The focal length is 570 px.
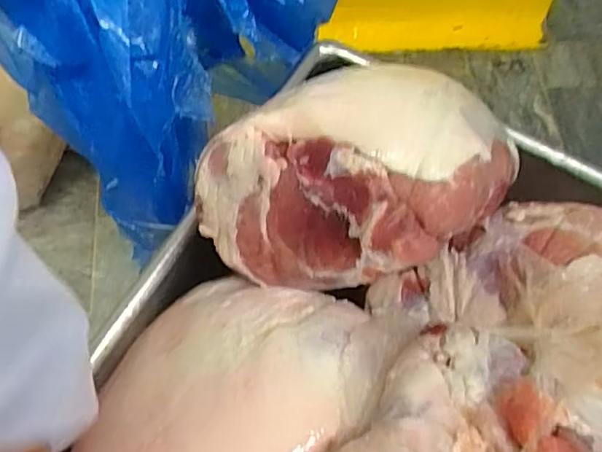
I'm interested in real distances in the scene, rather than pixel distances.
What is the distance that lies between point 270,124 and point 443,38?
1.317m

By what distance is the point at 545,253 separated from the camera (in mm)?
548

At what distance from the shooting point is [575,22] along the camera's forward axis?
1693 millimetres

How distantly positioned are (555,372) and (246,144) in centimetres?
31.0

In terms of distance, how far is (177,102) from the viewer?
2.328 feet

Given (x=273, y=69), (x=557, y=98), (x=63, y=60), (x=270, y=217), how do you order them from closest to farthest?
(x=270, y=217)
(x=63, y=60)
(x=273, y=69)
(x=557, y=98)

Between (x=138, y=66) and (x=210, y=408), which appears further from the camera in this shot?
(x=138, y=66)

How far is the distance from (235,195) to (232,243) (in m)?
0.046

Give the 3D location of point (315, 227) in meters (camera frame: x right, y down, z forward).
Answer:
(0.013, 0.001, 0.488)

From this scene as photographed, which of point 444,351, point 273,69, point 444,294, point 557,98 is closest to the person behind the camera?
point 444,351

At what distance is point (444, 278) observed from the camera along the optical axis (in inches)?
22.98

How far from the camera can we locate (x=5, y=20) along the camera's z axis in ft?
2.090

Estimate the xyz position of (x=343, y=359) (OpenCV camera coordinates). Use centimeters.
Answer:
(3.7, 11.5, 48.8)

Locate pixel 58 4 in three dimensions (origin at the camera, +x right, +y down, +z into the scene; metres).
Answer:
(-0.262, -0.239, 0.615)

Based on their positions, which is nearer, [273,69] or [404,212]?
[404,212]

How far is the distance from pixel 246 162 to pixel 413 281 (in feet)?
0.728

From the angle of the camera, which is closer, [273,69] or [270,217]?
[270,217]

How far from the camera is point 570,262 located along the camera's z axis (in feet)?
1.768

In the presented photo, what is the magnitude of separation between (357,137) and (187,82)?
0.317 meters

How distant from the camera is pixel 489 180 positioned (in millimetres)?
486

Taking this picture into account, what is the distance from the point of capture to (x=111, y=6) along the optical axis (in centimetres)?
59.7

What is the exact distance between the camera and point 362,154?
0.463m

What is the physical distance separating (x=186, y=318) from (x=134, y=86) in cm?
26.1
